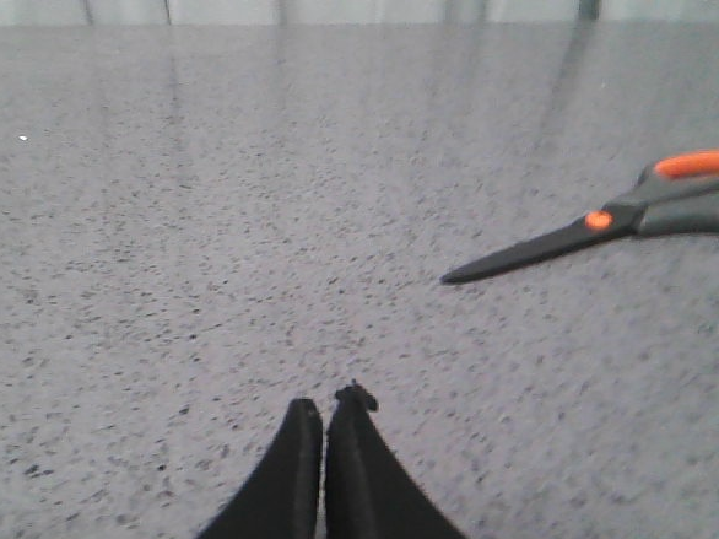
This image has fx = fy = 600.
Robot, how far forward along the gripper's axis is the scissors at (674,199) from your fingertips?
6.7 in or so.
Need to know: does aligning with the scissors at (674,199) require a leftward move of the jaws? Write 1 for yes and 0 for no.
0
